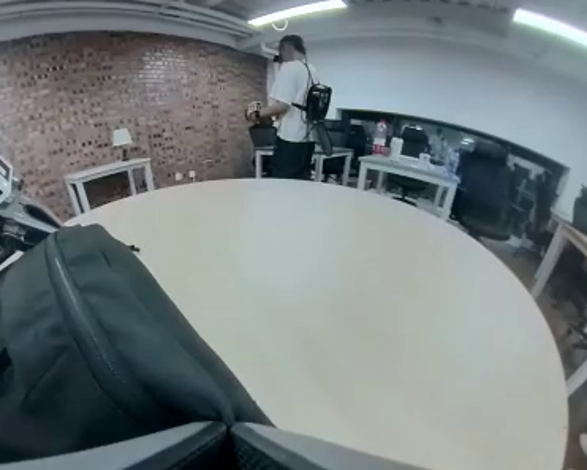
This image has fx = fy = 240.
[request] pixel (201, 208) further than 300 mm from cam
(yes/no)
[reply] Yes
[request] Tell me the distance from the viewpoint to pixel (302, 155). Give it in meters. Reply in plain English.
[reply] Looking through the camera, pixel (302, 155) is about 1.892 m away.
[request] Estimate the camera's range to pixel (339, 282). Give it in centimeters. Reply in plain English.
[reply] The z-distance from the camera to pixel (339, 282) is 29.1 cm.
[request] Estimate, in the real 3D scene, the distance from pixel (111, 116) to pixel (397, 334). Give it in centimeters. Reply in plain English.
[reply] Straight-line distance, pixel (111, 116) to pixel (397, 334): 326.7 cm.
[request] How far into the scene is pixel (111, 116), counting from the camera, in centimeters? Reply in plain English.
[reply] In camera coordinates, pixel (111, 116) has a depth of 223.2 cm.
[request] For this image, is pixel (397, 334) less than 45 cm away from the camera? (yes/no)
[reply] Yes
